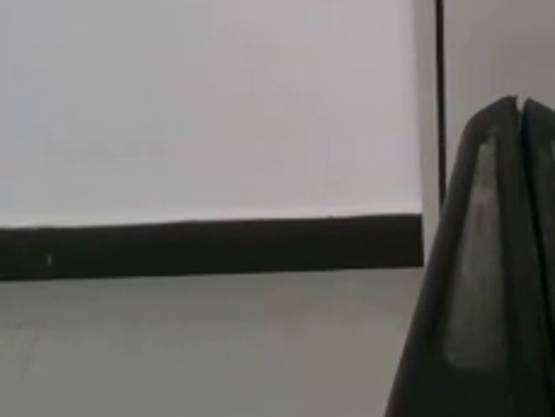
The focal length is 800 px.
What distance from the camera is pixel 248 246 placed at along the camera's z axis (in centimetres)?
76.7

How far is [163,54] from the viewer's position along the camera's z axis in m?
0.646

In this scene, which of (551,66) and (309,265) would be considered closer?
(551,66)

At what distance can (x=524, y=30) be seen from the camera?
0.987ft

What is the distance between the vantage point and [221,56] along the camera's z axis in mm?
640

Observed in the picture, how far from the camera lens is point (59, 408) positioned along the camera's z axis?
0.731m

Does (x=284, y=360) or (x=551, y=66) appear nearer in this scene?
(x=551, y=66)

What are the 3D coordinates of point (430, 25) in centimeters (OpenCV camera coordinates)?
(6.0, -7.2, 30.4)

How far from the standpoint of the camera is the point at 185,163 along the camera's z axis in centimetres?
71.8

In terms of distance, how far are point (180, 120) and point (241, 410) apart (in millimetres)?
248

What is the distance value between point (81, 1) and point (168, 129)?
0.126m

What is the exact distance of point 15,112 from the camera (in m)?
0.705

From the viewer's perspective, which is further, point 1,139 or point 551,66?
point 1,139

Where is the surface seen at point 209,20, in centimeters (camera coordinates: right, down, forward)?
(-4.9, -14.3, 61.9)

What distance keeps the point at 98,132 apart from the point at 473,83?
449mm

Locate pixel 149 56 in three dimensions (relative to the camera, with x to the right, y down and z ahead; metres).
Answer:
(-0.097, -0.120, 0.650)

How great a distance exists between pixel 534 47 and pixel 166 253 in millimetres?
529

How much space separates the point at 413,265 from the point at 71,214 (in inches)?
12.39

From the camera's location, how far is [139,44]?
0.644m

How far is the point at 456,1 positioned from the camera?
29.4cm

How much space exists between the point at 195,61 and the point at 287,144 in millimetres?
104
